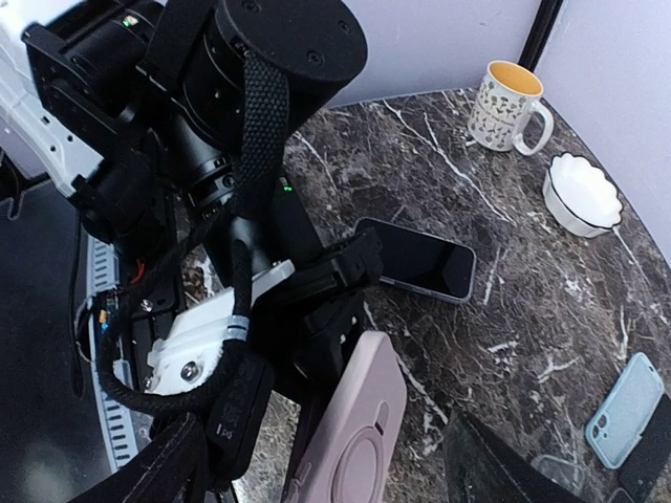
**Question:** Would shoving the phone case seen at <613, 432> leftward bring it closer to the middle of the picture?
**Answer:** yes

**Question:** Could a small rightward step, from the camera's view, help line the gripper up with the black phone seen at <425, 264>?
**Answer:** yes

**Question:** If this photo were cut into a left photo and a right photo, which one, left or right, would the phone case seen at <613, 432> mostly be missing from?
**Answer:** left

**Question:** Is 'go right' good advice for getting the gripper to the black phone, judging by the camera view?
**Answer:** yes

